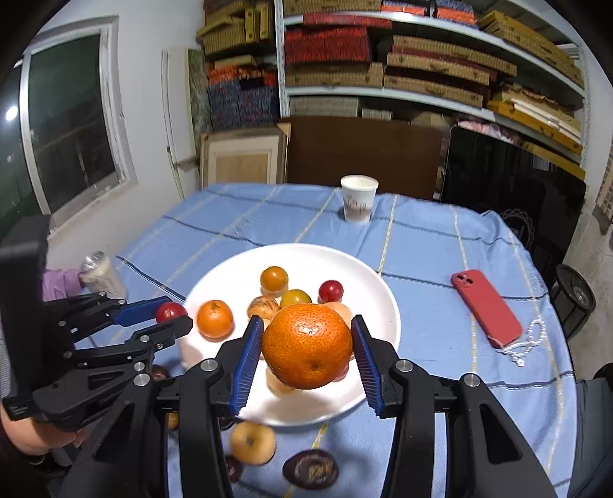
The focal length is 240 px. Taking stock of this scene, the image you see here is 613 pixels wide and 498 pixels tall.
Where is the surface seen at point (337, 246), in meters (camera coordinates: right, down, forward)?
(0.053, -0.027, 0.417)

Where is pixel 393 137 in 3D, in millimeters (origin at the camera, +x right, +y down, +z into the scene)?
(434, -632, 1029)

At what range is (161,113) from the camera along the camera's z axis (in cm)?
102.6

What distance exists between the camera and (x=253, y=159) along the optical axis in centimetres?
127.9

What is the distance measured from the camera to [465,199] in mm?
981

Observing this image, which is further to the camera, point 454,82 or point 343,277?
point 454,82

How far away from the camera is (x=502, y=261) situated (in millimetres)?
346

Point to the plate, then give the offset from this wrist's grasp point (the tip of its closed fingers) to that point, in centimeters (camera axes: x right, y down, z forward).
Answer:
(379, 303), offset (8.7, 1.5, 14.7)

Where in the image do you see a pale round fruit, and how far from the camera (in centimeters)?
(253, 443), 15.1 centimeters

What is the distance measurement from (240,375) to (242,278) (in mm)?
265

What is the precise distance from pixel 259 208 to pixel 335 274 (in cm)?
29.0

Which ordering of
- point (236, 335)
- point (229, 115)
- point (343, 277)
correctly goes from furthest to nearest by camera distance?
point (229, 115) → point (343, 277) → point (236, 335)

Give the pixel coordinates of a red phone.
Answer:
[487, 307]

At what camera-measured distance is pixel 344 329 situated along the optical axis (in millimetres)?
111

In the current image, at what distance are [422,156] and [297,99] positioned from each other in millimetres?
757

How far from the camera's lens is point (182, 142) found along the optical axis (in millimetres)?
1264

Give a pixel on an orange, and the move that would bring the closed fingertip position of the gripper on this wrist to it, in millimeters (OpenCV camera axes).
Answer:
(307, 345), offset (-1, 1, -30)

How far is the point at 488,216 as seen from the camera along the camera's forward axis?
19.16 inches

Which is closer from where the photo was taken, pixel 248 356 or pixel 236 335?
pixel 248 356

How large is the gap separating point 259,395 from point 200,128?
1711mm

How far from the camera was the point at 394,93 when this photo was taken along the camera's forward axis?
90.8cm
